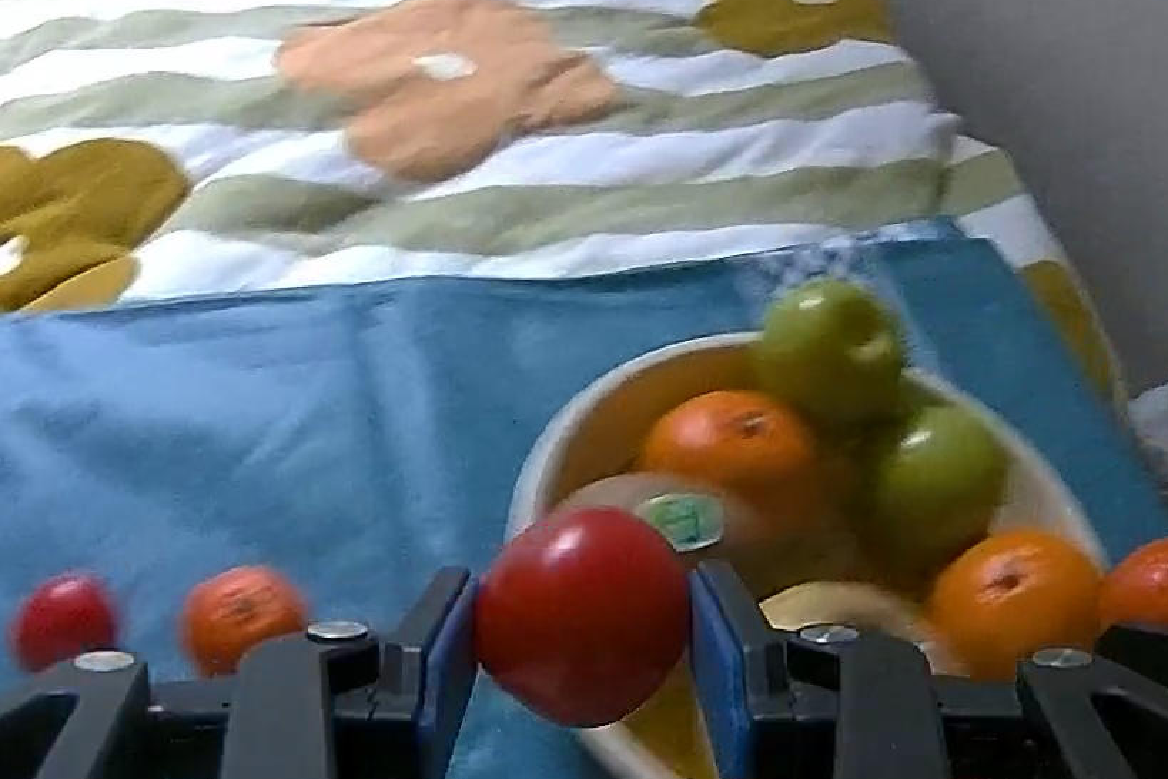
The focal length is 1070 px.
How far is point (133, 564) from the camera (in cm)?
31.5
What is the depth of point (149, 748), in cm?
9.2
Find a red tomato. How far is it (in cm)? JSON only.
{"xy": [585, 612], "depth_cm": 14.0}
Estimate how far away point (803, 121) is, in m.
0.890
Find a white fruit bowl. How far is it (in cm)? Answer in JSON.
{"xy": [564, 470], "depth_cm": 33.2}
